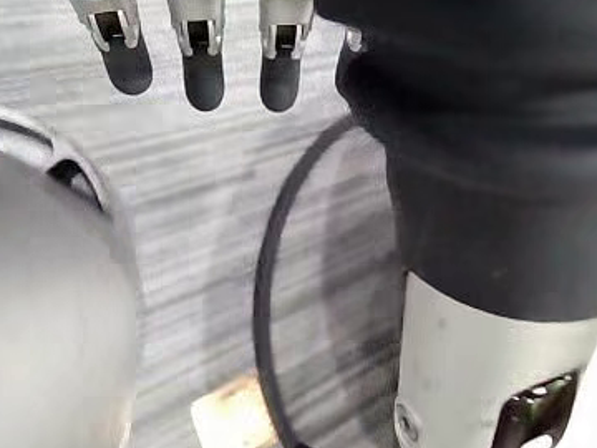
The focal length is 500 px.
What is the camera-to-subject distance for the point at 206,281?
2.376 feet

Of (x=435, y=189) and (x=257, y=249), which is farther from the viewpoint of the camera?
(x=257, y=249)

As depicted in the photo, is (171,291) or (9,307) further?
(171,291)

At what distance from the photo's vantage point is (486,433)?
8.7 cm

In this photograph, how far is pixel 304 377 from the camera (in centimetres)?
83.0

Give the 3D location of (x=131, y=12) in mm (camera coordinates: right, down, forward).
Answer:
(-50, -64, 148)

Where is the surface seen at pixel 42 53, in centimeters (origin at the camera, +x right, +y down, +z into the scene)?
(-32.5, -21.5, 61.2)

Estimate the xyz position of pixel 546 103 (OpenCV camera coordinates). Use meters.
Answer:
(0.027, -0.013, 0.059)

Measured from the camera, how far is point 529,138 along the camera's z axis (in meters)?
0.060

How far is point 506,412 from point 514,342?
0.014 meters

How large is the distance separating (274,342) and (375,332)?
237 mm

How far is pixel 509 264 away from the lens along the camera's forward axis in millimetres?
72

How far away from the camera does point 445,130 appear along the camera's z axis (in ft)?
0.211

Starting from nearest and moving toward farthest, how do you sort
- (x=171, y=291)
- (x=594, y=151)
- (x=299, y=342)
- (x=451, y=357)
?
(x=594, y=151), (x=451, y=357), (x=171, y=291), (x=299, y=342)

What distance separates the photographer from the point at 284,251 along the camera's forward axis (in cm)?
81.8

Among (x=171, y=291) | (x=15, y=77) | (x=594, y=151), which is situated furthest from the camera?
(x=171, y=291)

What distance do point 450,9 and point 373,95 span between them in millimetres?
18

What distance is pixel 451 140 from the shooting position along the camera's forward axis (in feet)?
0.210

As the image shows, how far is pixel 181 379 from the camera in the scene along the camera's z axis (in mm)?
692

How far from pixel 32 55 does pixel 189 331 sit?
0.417 metres

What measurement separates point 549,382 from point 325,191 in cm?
80.3

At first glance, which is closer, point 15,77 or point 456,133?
point 456,133

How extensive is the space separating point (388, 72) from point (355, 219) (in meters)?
0.861
